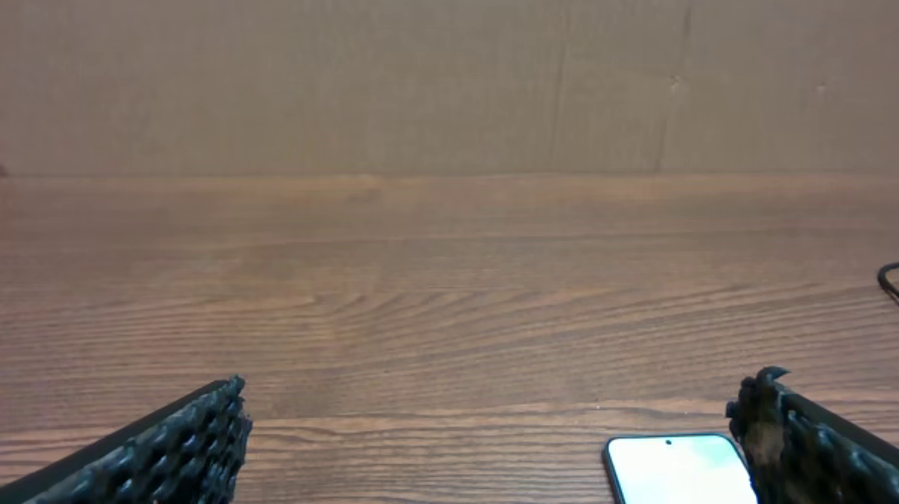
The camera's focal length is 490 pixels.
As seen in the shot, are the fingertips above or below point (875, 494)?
above
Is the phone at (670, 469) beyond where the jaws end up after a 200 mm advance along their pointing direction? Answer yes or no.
no
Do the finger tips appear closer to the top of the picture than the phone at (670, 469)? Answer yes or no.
yes
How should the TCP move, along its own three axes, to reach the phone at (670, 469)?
right: 4.1 in, down: 6.1 in and forward: 4.3 in
